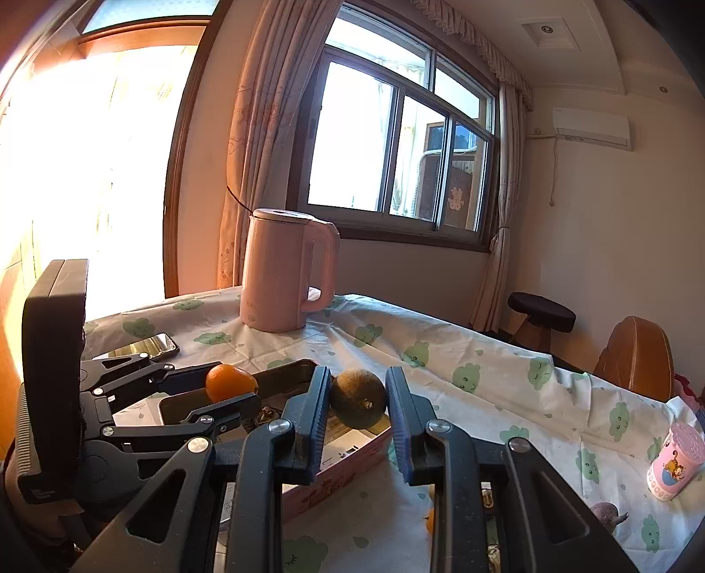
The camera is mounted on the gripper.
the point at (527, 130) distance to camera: 181.9 centimetres
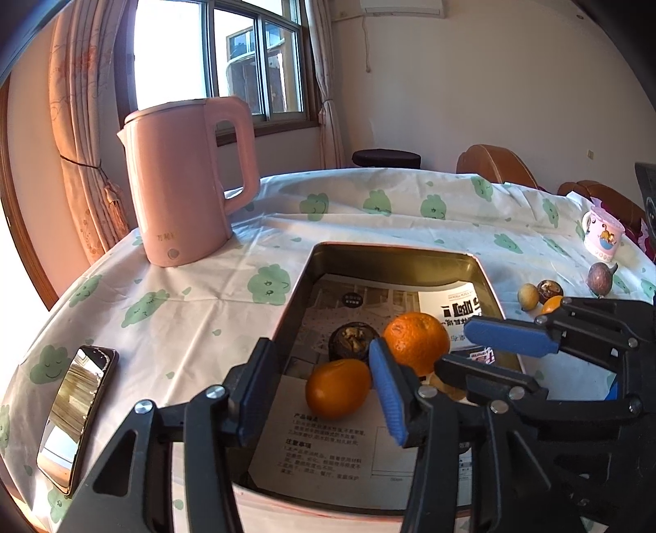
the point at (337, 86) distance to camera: 189.1 centimetres
